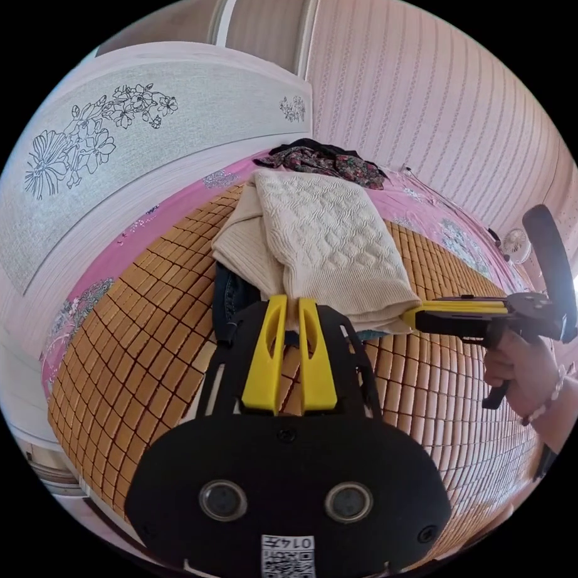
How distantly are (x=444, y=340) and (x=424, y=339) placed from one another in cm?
5.4

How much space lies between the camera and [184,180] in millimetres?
422

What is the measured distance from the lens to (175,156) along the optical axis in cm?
34.5

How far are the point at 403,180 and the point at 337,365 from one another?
1274 mm

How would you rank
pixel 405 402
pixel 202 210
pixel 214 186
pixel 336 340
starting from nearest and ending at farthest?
pixel 336 340 → pixel 405 402 → pixel 202 210 → pixel 214 186

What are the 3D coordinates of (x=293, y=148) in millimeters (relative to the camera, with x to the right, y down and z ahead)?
(16, -622, 644)

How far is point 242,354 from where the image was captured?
0.077 meters

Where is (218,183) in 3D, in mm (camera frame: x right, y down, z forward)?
(-222, -329, 475)

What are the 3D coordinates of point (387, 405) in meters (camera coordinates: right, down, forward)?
(0.121, 0.142, 0.167)

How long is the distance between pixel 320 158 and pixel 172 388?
0.876 m

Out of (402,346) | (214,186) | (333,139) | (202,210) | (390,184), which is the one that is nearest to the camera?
(402,346)

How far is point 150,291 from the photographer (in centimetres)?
23.4

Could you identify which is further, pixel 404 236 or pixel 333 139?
pixel 333 139

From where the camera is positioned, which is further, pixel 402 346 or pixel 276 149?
pixel 276 149

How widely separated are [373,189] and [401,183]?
0.416m

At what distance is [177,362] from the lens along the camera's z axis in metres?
0.180

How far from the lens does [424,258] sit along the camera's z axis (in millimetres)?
356

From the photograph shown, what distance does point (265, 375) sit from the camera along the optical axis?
6.8 cm

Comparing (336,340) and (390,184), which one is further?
(390,184)

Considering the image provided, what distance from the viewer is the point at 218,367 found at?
7.0cm

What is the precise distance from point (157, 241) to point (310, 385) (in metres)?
0.397

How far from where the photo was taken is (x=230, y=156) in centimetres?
54.2

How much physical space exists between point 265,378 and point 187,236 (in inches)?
13.73
